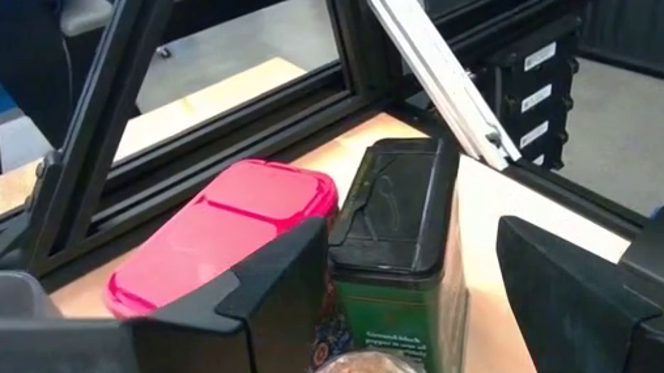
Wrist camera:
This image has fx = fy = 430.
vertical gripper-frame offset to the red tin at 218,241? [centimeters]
0.9 cm down
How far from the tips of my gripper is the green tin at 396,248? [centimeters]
0.5 cm
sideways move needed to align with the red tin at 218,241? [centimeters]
5.6 cm to the left
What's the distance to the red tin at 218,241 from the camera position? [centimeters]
12.6 cm
